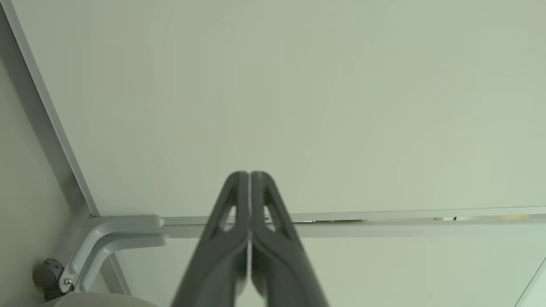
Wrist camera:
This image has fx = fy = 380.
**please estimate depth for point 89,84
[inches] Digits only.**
27.5

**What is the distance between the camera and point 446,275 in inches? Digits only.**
41.1

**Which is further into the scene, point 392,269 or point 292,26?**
point 392,269

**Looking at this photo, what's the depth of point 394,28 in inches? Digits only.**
25.9

